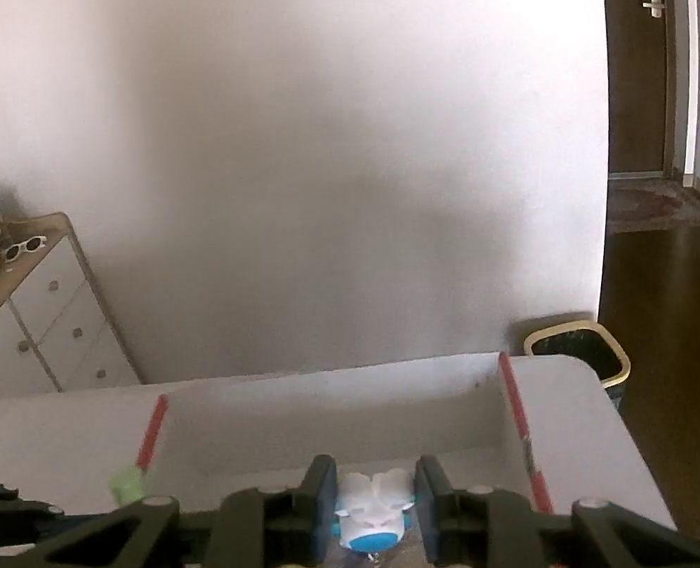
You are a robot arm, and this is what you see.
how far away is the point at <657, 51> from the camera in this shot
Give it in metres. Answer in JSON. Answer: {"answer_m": 2.287}
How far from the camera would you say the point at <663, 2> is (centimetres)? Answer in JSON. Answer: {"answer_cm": 213.5}
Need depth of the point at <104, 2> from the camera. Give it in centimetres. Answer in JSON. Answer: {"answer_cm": 92.7}
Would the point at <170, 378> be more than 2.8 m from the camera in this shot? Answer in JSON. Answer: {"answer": false}
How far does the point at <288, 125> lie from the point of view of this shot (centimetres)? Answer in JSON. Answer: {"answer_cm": 108.7}
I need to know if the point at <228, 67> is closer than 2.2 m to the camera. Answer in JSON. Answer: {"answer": true}
